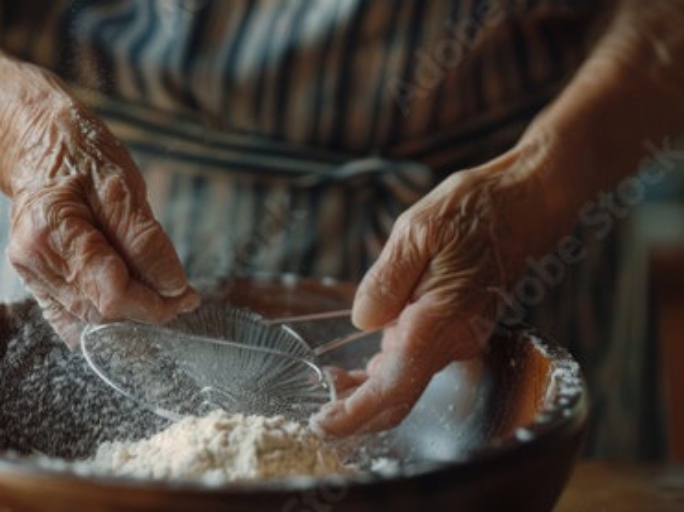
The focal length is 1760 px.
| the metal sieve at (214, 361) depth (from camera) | 103.9 cm |
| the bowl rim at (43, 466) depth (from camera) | 80.9 cm |
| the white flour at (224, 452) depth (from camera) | 91.0 cm |
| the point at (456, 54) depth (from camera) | 121.4 cm |
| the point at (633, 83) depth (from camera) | 118.6 cm |
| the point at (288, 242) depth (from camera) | 124.6 cm |
